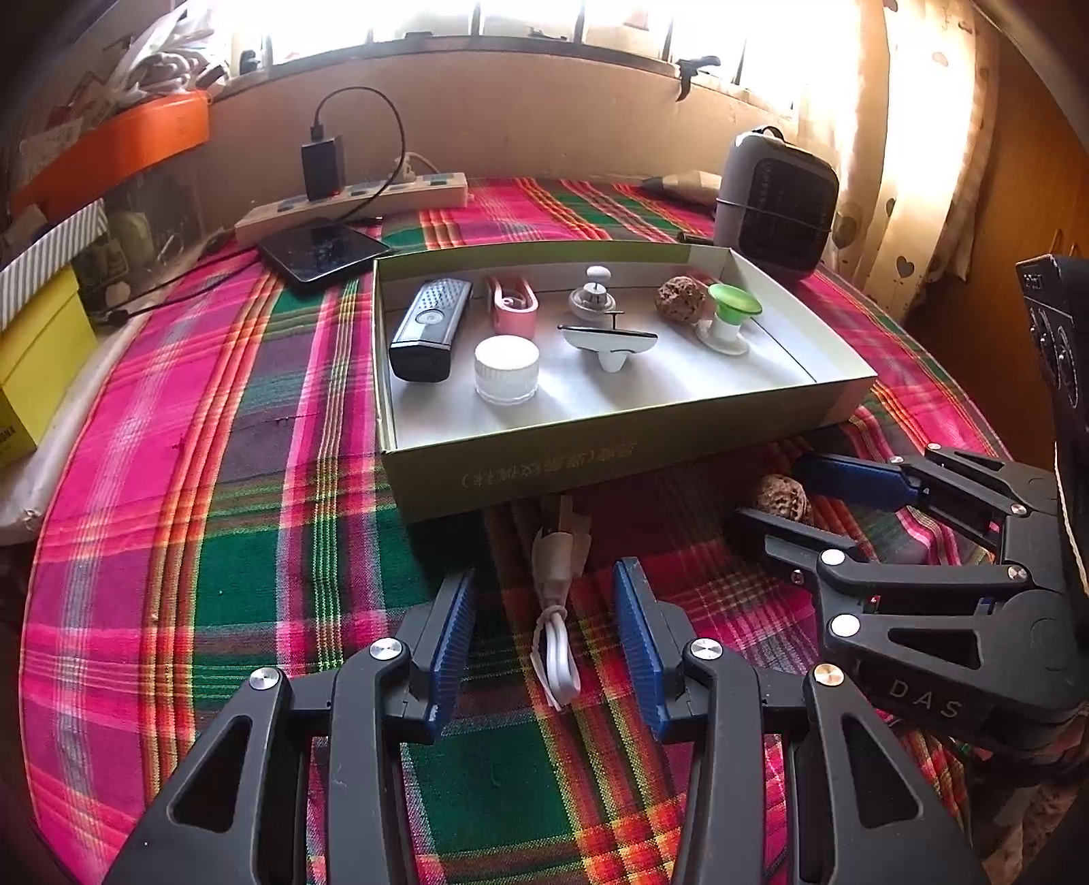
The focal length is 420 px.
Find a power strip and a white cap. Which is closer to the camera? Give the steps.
Power strip: pixel (448, 188), depth ≈ 34.6 cm
White cap: pixel (508, 361), depth ≈ 16.5 cm
Compare the depths: 16.5 < 34.6
Closer to the camera: white cap
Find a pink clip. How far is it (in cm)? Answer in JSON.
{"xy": [512, 302], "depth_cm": 20.3}
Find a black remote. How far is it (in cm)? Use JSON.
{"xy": [421, 342], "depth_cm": 16.3}
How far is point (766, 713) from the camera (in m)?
0.061
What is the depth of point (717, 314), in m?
0.216
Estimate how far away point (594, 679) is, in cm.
11.0
